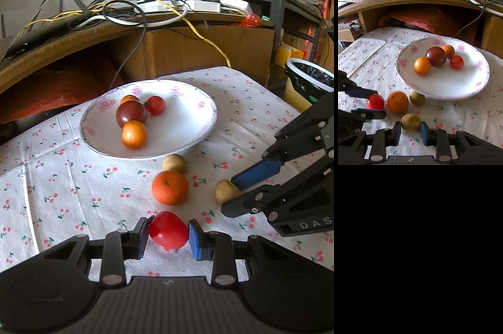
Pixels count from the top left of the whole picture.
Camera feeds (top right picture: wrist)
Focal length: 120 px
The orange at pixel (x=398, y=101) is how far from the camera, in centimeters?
16.8
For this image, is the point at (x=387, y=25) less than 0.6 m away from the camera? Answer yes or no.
yes
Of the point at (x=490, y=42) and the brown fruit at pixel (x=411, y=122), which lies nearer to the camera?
brown fruit at pixel (x=411, y=122)
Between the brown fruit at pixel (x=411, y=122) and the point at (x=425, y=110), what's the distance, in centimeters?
4.9
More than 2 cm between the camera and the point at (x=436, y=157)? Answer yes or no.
yes
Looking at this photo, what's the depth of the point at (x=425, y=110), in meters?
0.184
